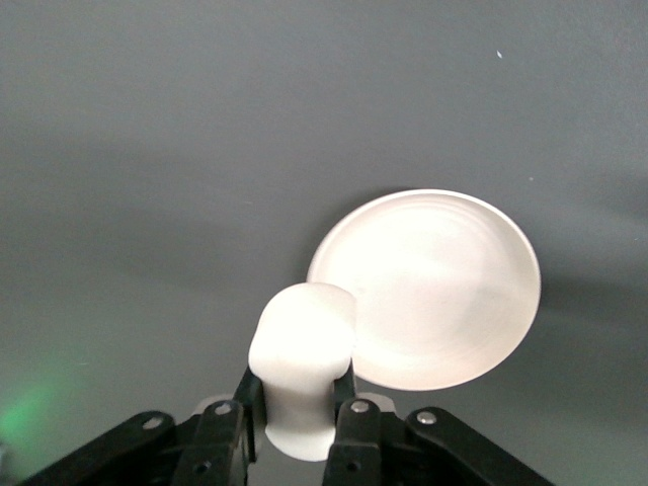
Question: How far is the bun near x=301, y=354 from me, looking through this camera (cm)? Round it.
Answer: 14

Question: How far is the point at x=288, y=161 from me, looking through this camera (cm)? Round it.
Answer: 33

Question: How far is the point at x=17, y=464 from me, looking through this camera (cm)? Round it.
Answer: 51

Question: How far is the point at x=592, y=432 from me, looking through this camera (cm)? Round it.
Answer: 41

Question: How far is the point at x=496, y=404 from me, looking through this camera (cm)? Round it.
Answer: 41

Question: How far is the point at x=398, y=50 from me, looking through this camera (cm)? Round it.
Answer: 29

